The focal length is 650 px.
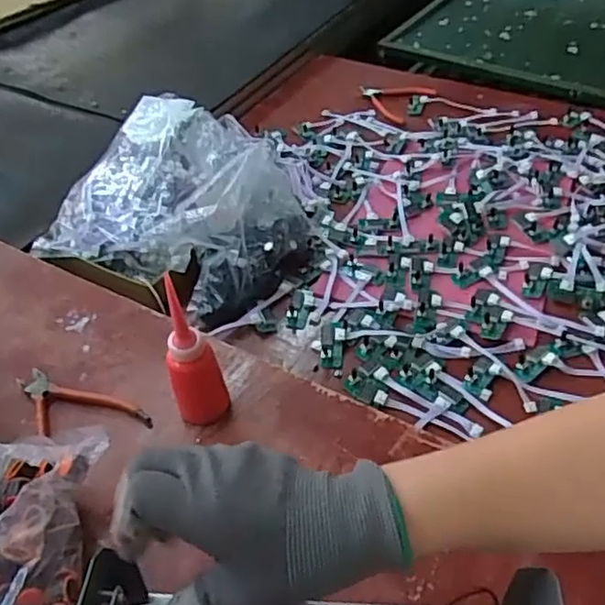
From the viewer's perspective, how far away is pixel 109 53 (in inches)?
55.24

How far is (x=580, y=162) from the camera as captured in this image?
97.0 cm

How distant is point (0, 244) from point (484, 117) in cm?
77.3

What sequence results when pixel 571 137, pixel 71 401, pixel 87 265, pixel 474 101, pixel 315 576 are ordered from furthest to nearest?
pixel 474 101
pixel 571 137
pixel 87 265
pixel 71 401
pixel 315 576

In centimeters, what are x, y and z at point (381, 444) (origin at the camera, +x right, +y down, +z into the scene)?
(7.1, 12.6, 57.8)

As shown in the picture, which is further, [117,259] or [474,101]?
[474,101]

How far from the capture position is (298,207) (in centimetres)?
92.1

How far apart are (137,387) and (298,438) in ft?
0.583

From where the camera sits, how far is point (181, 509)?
0.997ft

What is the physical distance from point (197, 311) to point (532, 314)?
0.407 meters

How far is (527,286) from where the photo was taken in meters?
0.801

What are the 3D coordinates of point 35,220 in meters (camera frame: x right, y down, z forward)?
(-0.399, -0.123, 0.967)

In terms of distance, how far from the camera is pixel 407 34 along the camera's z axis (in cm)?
133.2

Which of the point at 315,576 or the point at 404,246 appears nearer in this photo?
the point at 315,576

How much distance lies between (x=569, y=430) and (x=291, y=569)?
163 millimetres

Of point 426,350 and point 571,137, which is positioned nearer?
point 426,350

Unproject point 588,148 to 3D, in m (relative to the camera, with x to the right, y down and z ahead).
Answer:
(0.439, -0.236, 0.995)

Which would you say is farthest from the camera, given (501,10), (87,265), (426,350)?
(501,10)

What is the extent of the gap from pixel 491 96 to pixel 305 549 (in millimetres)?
1015

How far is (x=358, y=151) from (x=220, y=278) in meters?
0.381

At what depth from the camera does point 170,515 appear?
12.00 inches

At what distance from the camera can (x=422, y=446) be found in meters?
0.574

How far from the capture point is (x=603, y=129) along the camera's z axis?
3.381 ft
